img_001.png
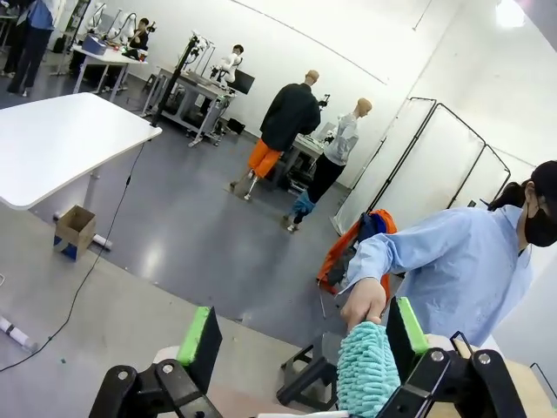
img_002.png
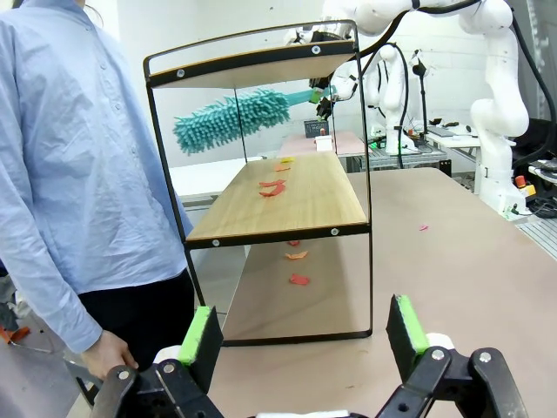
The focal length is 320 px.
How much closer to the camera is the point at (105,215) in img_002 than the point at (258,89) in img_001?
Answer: 19.6 feet
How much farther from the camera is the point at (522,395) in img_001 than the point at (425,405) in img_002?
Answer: 1.2 feet
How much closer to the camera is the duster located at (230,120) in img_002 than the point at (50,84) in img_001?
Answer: 10.7 feet
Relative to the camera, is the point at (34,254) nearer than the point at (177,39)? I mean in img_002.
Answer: Yes
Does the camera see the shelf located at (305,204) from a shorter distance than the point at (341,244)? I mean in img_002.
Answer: Yes
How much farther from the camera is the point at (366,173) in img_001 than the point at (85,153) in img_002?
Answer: 15.3 feet
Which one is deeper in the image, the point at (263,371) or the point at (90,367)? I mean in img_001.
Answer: The point at (263,371)
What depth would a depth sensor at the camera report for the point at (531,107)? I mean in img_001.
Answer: 10.1 feet
